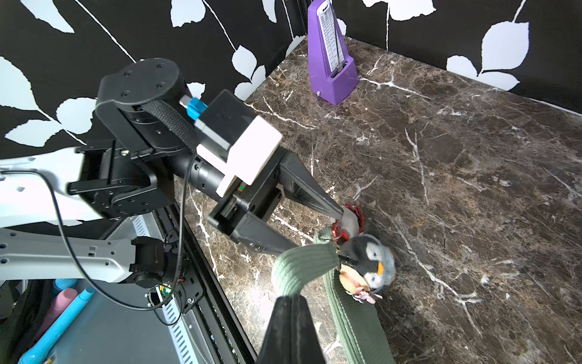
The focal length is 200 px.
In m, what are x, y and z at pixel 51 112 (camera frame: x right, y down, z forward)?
(-0.526, -0.157, 0.453)

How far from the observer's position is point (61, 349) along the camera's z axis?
554mm

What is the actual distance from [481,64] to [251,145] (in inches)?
21.76

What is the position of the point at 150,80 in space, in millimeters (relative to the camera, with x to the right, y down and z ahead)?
(-104, -75, 152)

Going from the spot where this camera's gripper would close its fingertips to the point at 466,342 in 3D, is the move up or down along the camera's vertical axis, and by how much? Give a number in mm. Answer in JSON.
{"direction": "down", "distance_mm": 166}

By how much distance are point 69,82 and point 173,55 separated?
0.740 ft

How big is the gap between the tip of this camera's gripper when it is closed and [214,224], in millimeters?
106

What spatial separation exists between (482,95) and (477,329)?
41.1 centimetres

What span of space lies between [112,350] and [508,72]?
104.6 centimetres

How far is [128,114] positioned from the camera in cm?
14.9

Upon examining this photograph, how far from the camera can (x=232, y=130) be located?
5.13 inches

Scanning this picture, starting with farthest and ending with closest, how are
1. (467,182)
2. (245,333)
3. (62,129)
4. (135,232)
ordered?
(135,232) → (62,129) → (245,333) → (467,182)

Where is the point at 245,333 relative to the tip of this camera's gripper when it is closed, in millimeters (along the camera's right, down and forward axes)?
(-89, 228, 322)

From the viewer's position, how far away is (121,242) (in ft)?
1.293

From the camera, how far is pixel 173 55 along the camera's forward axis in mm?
525

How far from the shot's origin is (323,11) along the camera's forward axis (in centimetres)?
39.6

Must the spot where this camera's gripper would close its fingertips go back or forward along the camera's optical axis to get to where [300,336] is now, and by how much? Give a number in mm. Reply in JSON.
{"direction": "back", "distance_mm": 29}

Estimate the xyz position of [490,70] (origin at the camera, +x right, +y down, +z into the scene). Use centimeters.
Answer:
(41.2, -22.2, 41.3)

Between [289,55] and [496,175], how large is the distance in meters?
0.622

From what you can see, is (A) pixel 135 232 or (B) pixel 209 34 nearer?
(B) pixel 209 34

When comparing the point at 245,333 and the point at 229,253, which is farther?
the point at 229,253

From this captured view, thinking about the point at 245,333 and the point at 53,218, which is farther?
the point at 245,333

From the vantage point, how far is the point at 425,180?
40.3 centimetres

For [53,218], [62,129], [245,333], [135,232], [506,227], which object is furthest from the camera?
[135,232]

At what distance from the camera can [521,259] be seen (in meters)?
0.316

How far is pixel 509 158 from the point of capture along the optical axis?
14.49 inches

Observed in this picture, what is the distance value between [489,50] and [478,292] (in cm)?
41.8
